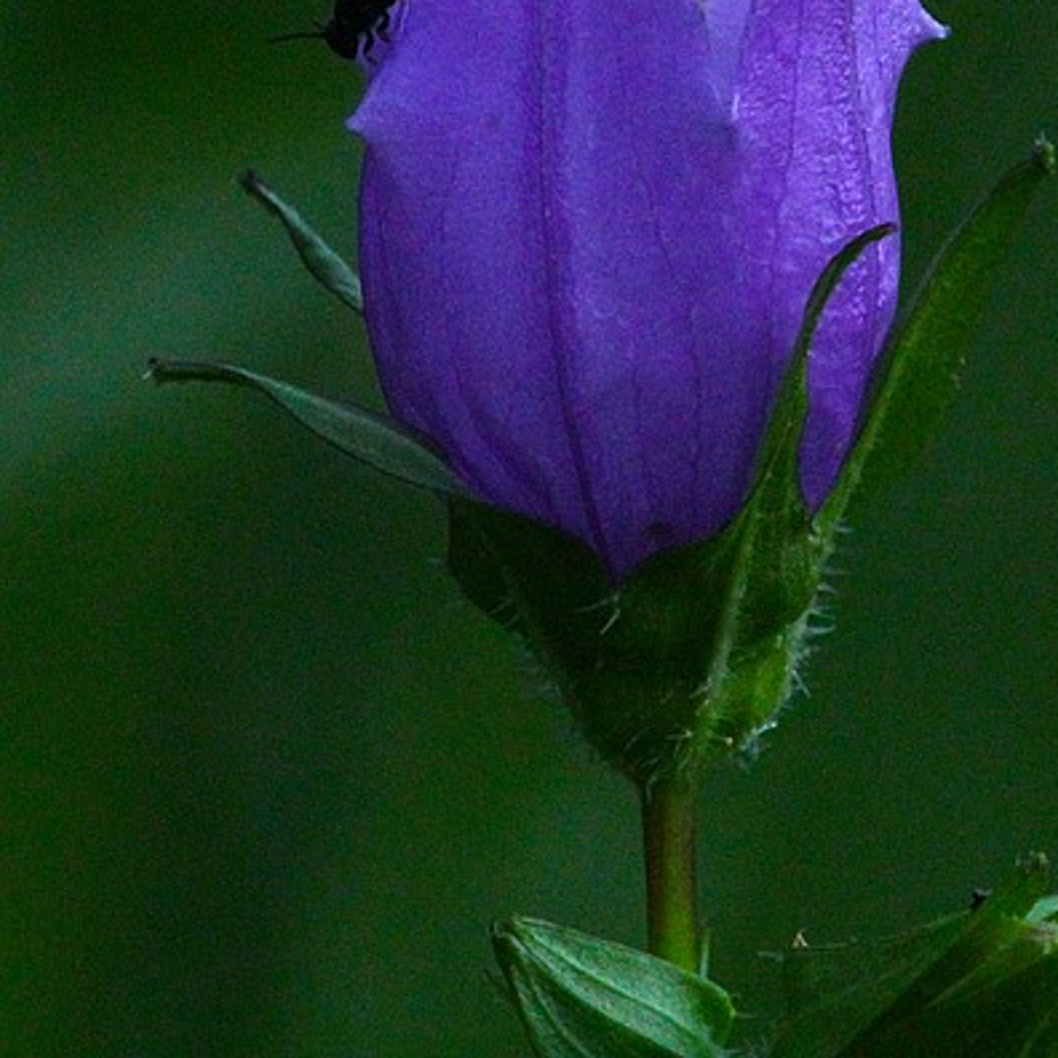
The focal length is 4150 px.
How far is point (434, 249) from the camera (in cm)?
15.5
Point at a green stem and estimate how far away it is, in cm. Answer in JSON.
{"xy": [671, 872], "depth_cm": 16.1}
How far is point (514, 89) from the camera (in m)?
0.15
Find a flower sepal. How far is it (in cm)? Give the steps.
Position in the image: (674, 607)
Edge pixels: (573, 703), (888, 228)
Apparent span = sqrt((888 - 573)**2 + (703 - 228)**2) = 570 px
Actual span ~ 2.2 cm
Depth = focal length * actual span / apparent span = 4150 * 2.2 / 570 = 16.0 cm
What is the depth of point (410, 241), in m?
0.16
